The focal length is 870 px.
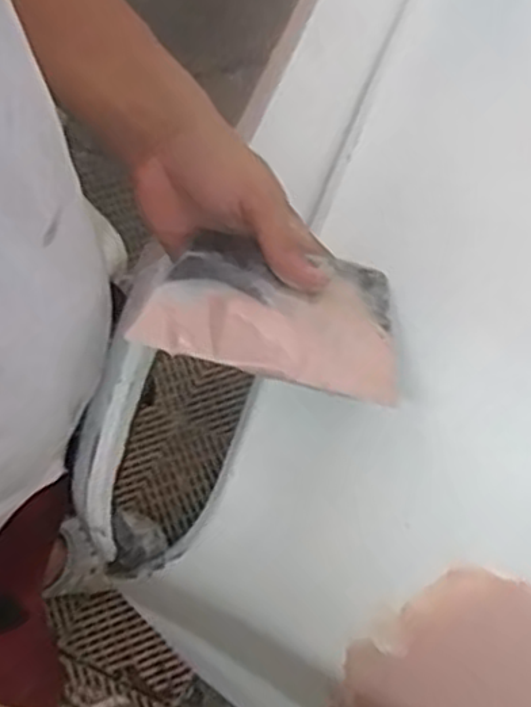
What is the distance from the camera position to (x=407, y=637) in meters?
0.51

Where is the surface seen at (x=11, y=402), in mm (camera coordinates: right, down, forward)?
(-124, 23, 429)

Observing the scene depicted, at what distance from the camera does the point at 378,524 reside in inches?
20.01

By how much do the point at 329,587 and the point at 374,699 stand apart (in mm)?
78

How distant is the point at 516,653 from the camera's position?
0.48m

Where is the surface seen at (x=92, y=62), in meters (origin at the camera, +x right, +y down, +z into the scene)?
(-0.098, -0.166, 0.492)

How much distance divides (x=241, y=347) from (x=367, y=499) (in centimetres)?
12.4

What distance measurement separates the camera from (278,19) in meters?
1.76

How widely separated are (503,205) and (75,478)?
336mm

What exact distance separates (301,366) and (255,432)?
0.292ft

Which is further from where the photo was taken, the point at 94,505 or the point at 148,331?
the point at 94,505

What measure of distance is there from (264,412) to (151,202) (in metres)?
0.14

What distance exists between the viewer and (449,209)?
1.756ft

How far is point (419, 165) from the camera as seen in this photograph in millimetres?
544

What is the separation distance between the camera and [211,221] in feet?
1.69

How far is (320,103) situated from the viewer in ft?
1.83

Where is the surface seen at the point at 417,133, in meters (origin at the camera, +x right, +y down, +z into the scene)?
(0.097, -0.141, 0.548)

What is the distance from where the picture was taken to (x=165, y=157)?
0.51 meters

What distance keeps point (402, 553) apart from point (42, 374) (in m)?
0.23
